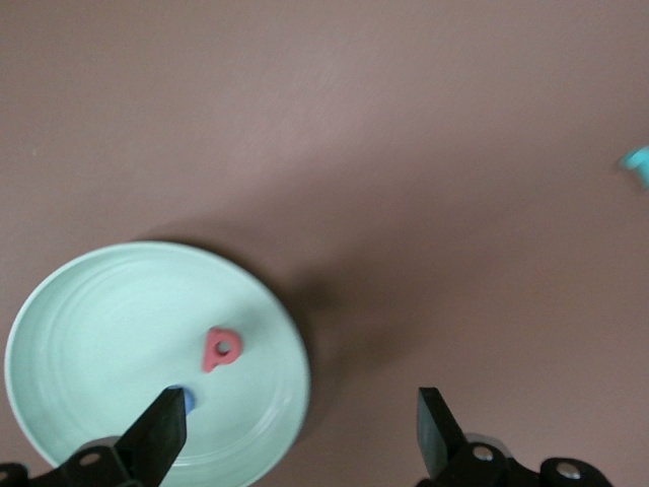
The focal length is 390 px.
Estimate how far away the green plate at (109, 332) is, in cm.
25.1
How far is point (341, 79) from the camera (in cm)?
24.8
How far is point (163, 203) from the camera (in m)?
0.260
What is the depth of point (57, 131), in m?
0.247
